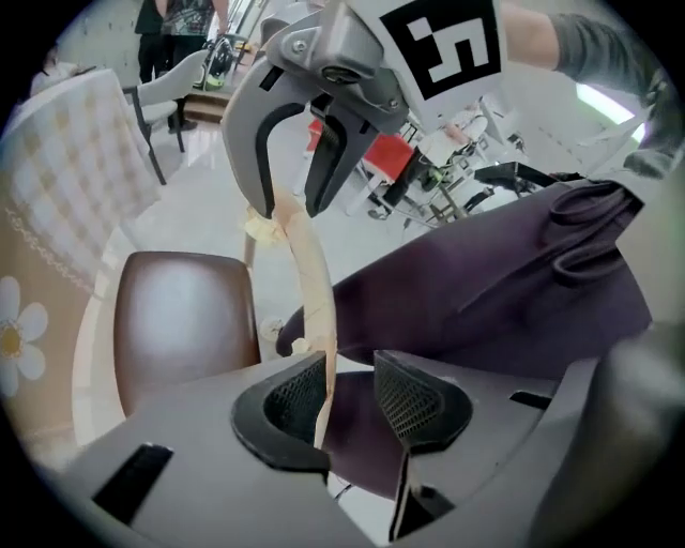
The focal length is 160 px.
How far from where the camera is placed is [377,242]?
143.2 cm

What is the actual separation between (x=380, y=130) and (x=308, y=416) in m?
0.203

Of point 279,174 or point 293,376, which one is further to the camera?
point 279,174

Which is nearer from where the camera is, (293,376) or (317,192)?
(293,376)

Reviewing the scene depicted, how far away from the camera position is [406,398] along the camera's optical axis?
6.5 cm

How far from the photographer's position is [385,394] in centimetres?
8.3

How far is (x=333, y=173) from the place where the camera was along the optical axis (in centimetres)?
13.4

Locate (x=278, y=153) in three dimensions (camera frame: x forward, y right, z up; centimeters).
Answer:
(126.0, -62.8, 114.1)

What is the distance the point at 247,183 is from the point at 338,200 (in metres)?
1.369

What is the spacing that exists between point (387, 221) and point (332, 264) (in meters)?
0.944

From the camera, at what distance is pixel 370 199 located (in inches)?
64.24

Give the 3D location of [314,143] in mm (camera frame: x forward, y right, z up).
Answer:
(808, -187, 781)

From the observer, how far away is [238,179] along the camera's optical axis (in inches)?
3.86

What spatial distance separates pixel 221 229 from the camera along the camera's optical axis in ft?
2.408

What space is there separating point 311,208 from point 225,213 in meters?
0.928

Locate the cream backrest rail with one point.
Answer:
(304, 268)

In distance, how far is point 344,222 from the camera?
1.290m

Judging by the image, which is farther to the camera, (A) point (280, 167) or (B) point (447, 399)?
(A) point (280, 167)
